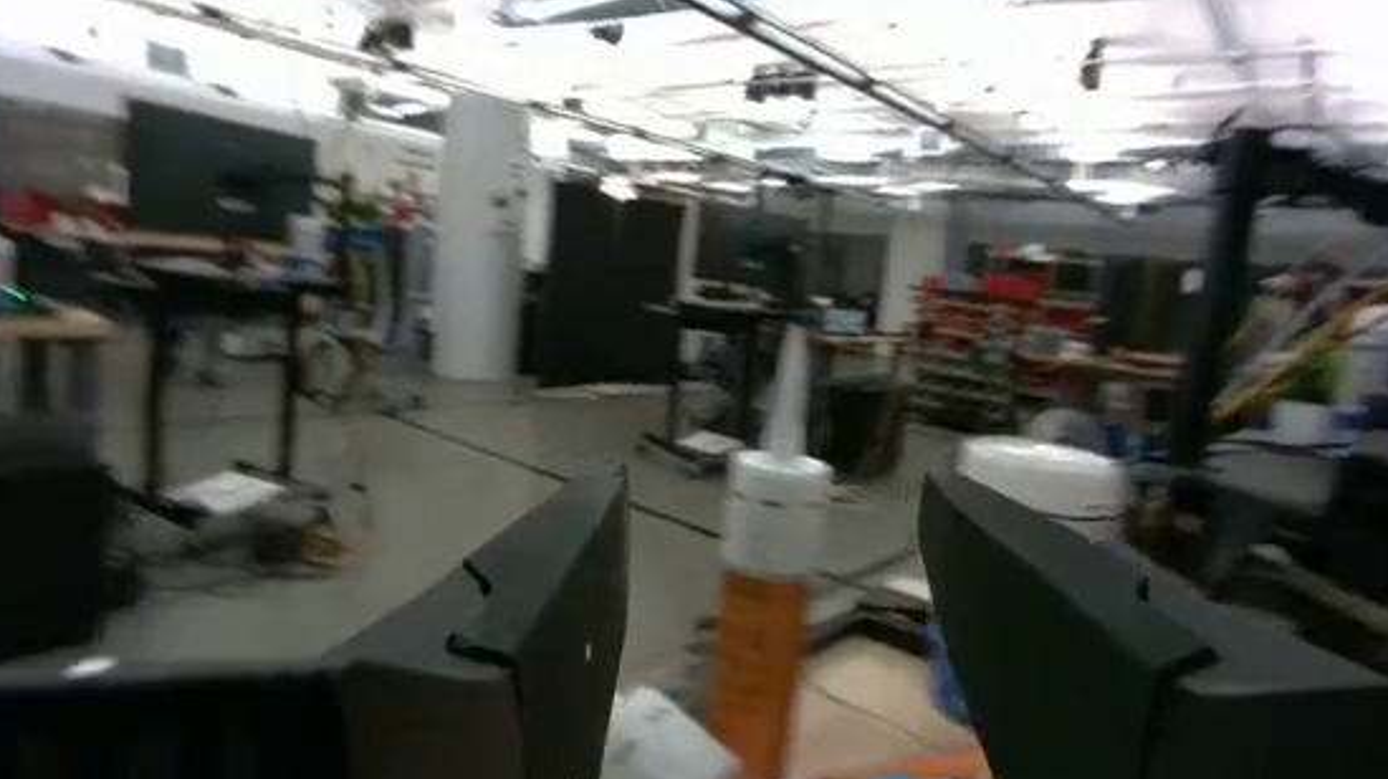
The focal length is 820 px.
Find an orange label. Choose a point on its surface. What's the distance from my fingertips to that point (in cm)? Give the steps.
Where the fingertips would meet: pixel (788, 502), depth ≈ 11.0 cm
Orange label: pixel (759, 618), depth ≈ 41.7 cm
Forward = object depth - fingertip depth = 41.7 - 11.0 = 30.7 cm
Right of the fingertips ≈ 1.4 cm
Down from the fingertips ≈ 11.3 cm
Total distance = √(forward² + right² + down²) = √(30.7² + 1.4² + 11.3²) = 32.7 cm
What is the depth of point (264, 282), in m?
2.890
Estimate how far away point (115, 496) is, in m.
2.178
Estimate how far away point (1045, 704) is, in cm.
7.6
